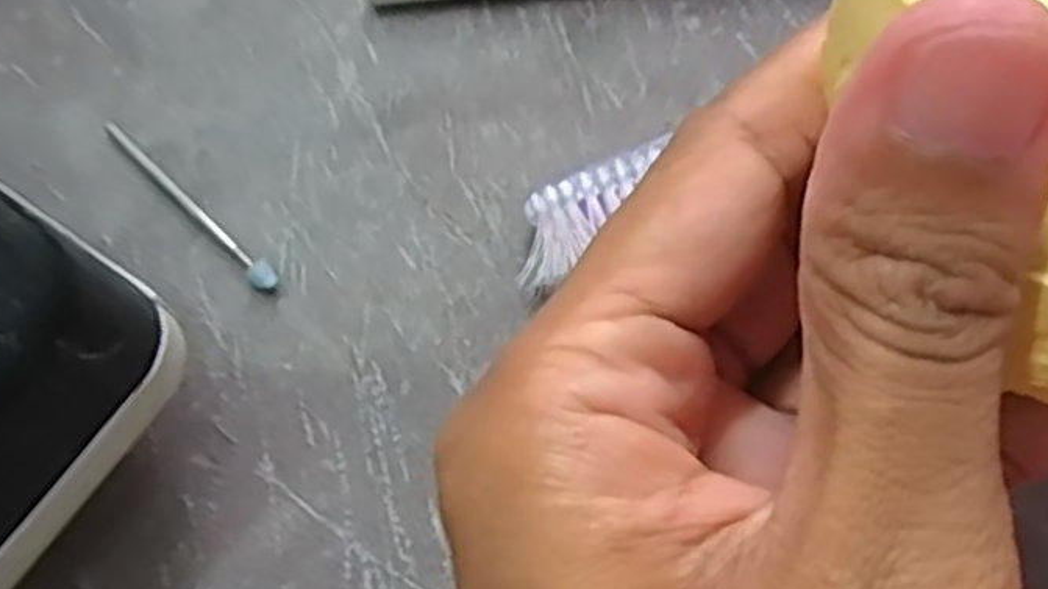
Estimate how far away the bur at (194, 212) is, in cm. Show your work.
Edges: (108, 123), (277, 292)
Physical span ≈ 4.2 cm
Span in pixels = √((277 - 108)² + (292 - 123)²) = 239 px
Focal length ≈ 970 px
Distance = focal length × physical span / span in pixels = 970 × 4.2 / 239 = 17.0 cm
